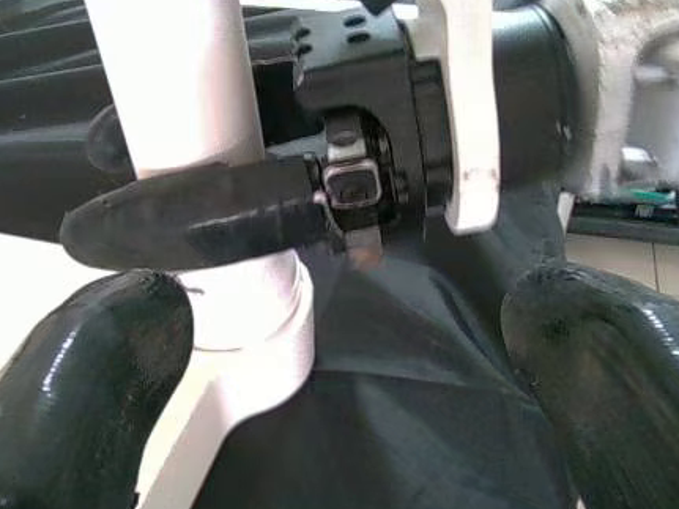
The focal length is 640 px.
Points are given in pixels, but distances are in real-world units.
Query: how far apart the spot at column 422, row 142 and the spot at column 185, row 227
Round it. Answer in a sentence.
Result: As the crow flies, the spot at column 422, row 142 to the spot at column 185, row 227 is 6 cm.
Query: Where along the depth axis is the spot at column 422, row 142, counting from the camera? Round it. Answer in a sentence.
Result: The distance between the lens and the spot at column 422, row 142 is 15 cm.
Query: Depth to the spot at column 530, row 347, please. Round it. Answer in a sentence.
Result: From the lens, the spot at column 530, row 347 is about 10 cm away.
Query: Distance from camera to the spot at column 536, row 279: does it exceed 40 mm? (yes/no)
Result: yes
